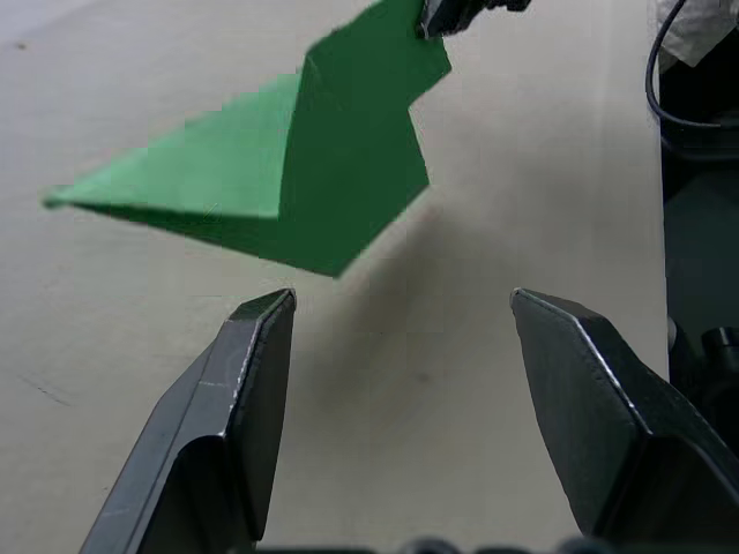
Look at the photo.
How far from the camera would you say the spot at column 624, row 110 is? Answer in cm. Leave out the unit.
32.5
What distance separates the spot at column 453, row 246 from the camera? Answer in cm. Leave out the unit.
20.2
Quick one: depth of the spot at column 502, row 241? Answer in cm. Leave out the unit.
21.3
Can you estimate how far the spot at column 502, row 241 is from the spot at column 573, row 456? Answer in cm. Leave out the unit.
15.0
